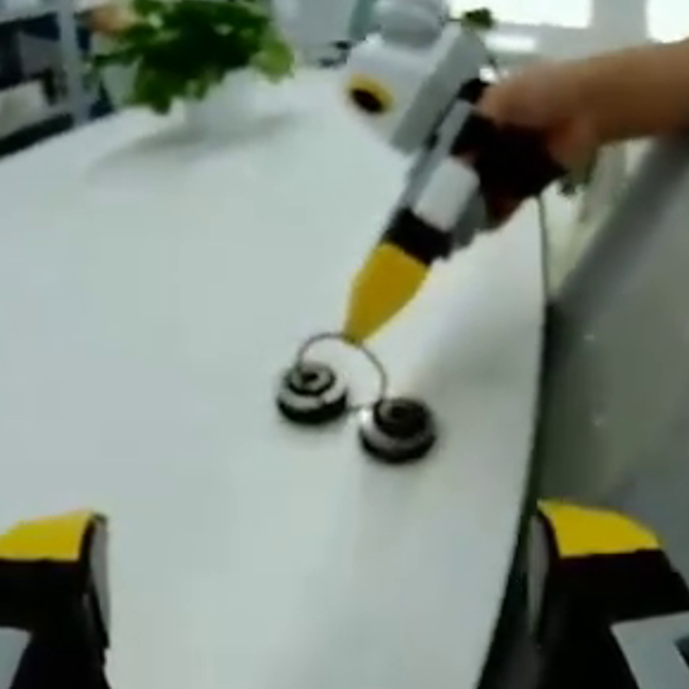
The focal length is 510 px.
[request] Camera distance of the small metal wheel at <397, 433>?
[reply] ~25.8 centimetres
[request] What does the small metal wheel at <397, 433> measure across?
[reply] ~4.1 centimetres
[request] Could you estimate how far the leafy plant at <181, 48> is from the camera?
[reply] ~80.1 centimetres
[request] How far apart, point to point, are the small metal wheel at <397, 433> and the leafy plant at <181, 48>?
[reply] ~78.0 centimetres
